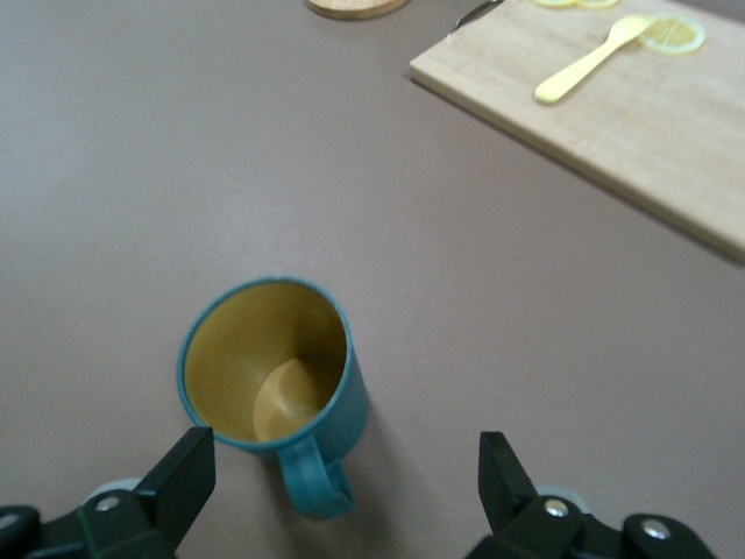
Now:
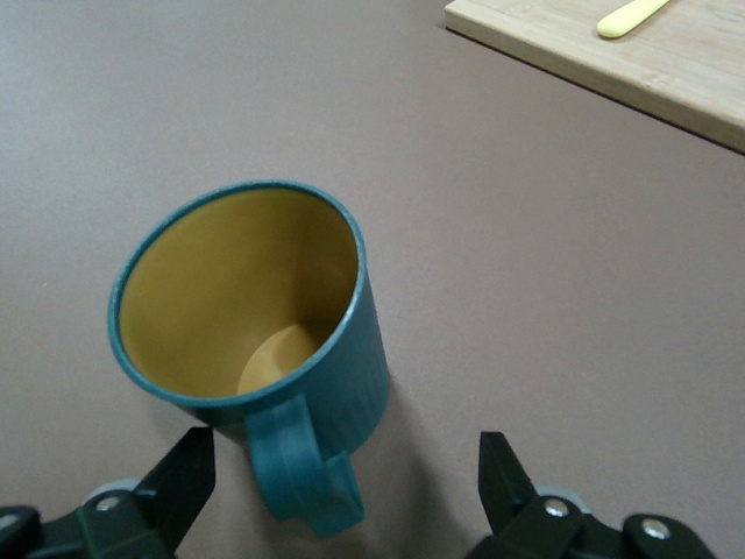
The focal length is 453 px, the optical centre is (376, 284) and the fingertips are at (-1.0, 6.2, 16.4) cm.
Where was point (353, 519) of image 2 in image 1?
[346, 508]
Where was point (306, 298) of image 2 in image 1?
[302, 337]
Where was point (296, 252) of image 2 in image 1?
[294, 313]
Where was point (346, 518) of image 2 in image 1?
[341, 508]
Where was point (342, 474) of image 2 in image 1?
[338, 478]
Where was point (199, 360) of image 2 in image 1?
[227, 399]
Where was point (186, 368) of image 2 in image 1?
[223, 408]
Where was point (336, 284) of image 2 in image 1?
[324, 325]
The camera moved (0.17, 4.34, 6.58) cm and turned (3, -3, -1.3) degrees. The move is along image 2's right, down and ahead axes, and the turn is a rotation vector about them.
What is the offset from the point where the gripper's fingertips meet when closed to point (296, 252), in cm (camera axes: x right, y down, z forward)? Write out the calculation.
Same point in image 1: (294, 313)
Lens distortion: small
With the camera's turn undone = (294, 313) rotated by (-3, 3, 1.3) degrees = (317, 335)
Disparity in y = 335 - 252 = 83 px
Pixels from centre = 335 - 284 = 51 px
Depth = (focal length * move down - pixels from centre * move ahead) / disparity = (453 * 4.34 - 51 * 6.58) / 83 = (1966.02 - 335.58) / 83 = 1630.44 / 83 = 19.6 cm
Right of the camera = (x - centre x) * depth / focal length = (296 - 376) * 19.6 / 453 = -3.5 cm
Down from the camera = (y - centre y) * depth / focal length = (252 - 284) * 19.6 / 453 = -1.4 cm
Offset = (right, down, depth) - fingertips = (-3.5, -1.4, 19.6) - (-1.0, 6.2, 16.4) = (-2.5, -7.6, 3.2) cm
Between the fingers? no
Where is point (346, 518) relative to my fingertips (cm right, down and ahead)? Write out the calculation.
Same point in image 1: (341, 508)
Lens distortion: small
With the camera's turn undone = (341, 508) rotated by (-3, 3, 1.3) degrees = (359, 537)
Disparity in y = 537 - 518 = 19 px
Pixels from centre = 537 - 284 = 253 px
Depth = (focal length * move down - pixels from centre * move ahead) / disparity = (453 * 4.34 - 253 * 6.58) / 19 = (1966.02 - 1664.74) / 19 = 301.28 / 19 = 15.9 cm
Right of the camera = (x - centre x) * depth / focal length = (346 - 376) * 15.9 / 453 = -1.1 cm
Down from the camera = (y - centre y) * depth / focal length = (518 - 284) * 15.9 / 453 = 8.2 cm
Offset = (right, down, depth) - fingertips = (-1.1, 8.2, 15.9) - (-1.0, 6.2, 16.4) = (-0.1, 2.0, -0.5) cm
Between the fingers? no
